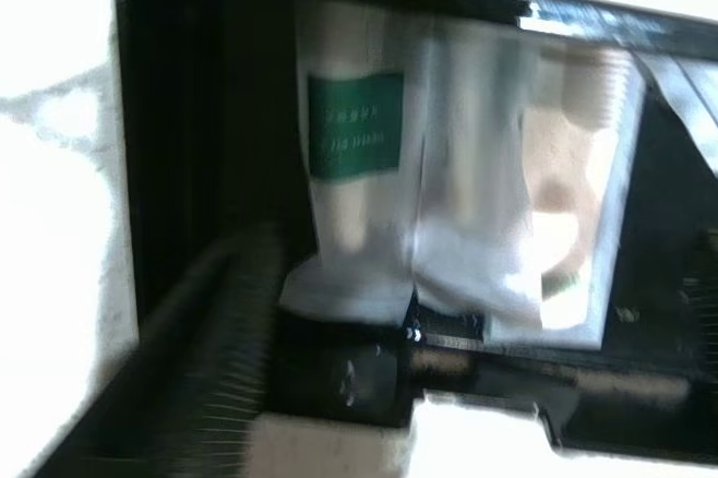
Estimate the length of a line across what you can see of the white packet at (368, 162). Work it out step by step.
Real size ≈ 3.3 cm
Opposite edges: (305, 159), (421, 165)
Apparent size = √((421 − 305)² + (165 − 159)²) = 116 px
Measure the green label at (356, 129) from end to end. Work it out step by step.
Real size ≈ 2.6 cm
Opposite edges: (355, 80), (357, 176)
Apparent size = √((357 − 355)² + (176 − 80)²) = 96 px
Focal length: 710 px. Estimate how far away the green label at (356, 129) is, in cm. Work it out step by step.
Depth = focal length × real size / apparent size = 710 × 2.6 / 96 = 19.2 cm
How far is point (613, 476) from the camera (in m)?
0.31
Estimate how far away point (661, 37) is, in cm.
14.2
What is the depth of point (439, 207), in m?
0.21
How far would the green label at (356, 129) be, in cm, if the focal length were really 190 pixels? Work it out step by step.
Depth = focal length × real size / apparent size = 190 × 2.6 / 96 = 5.1 cm
